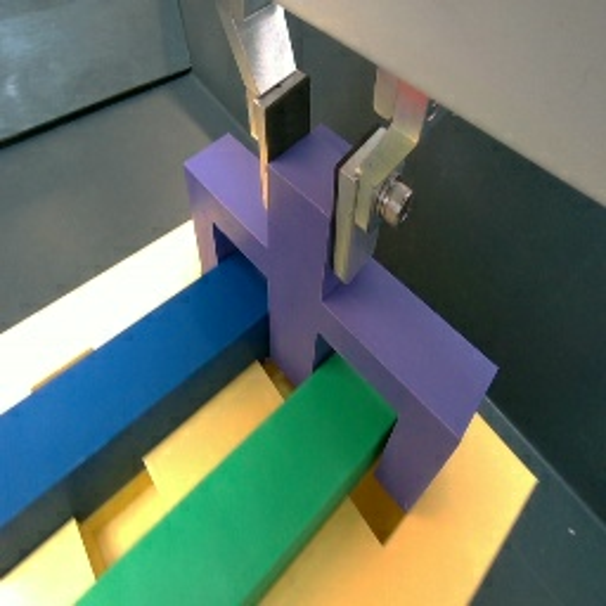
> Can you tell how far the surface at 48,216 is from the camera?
The surface at 48,216 has a depth from the camera of 32.5 cm.
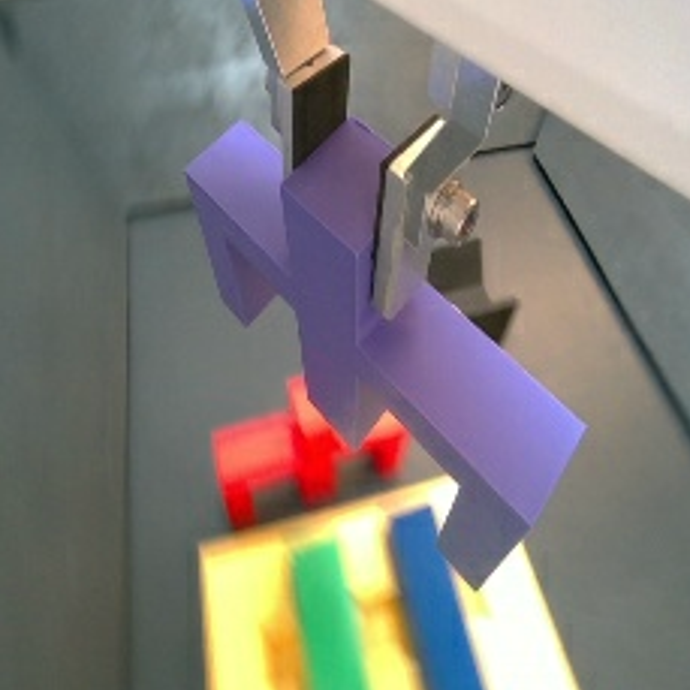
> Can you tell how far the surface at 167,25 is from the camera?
The surface at 167,25 has a depth from the camera of 54.9 cm.
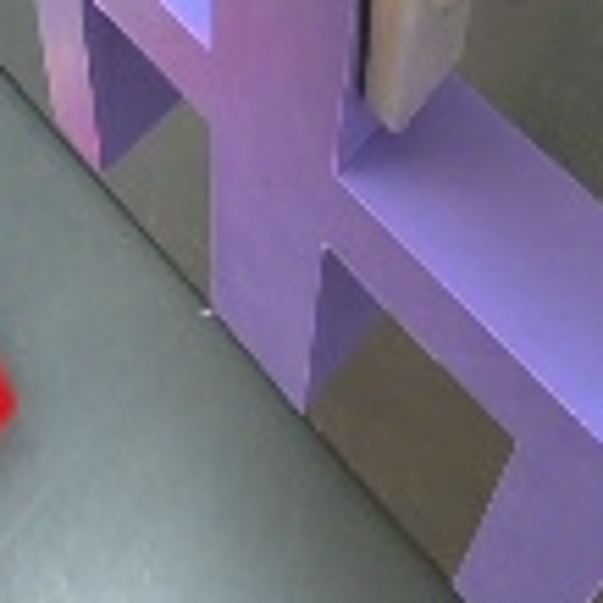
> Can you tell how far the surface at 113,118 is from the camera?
The surface at 113,118 has a depth from the camera of 21.8 cm.
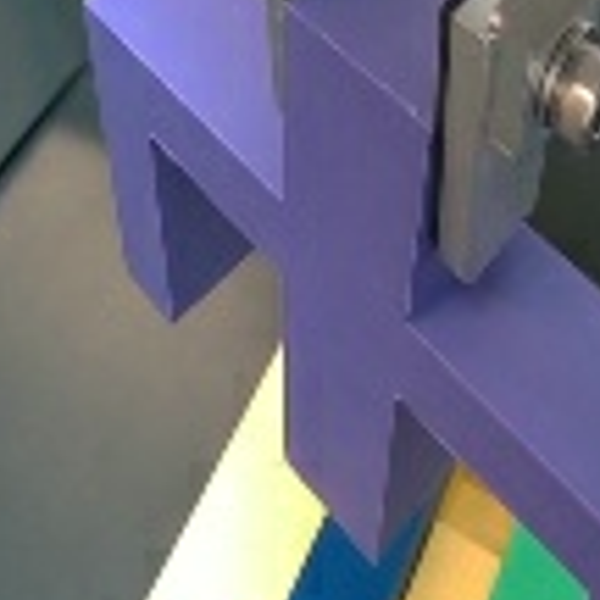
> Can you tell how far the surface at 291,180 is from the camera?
The surface at 291,180 has a depth from the camera of 15.8 cm.
